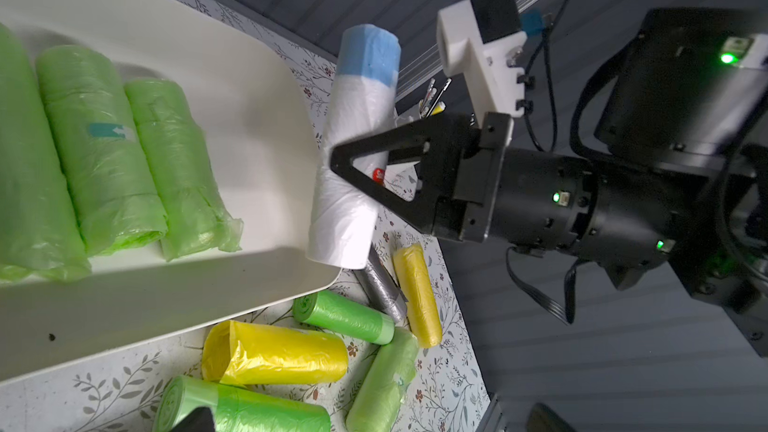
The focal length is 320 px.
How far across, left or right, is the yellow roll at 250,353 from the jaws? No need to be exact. Left 0.09 m
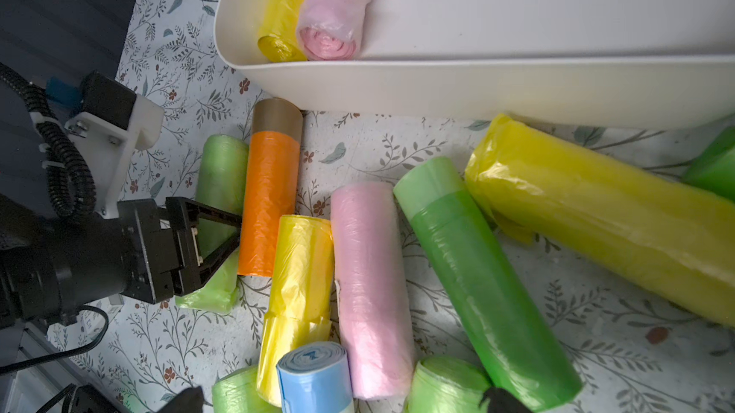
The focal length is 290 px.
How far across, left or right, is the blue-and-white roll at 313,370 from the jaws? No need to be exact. Left 0.02 m
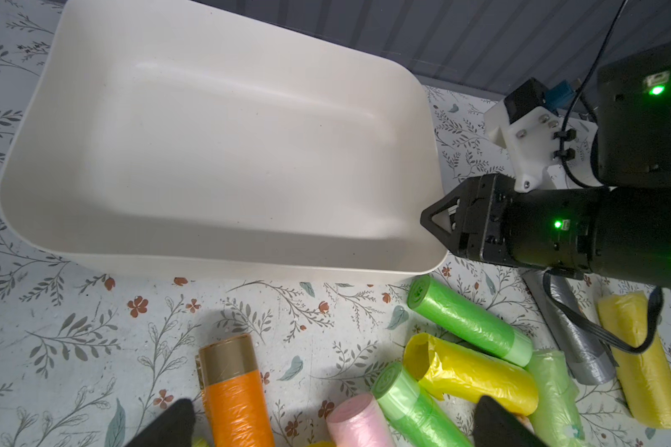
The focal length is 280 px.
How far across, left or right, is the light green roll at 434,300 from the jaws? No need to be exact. Right 0.11 m
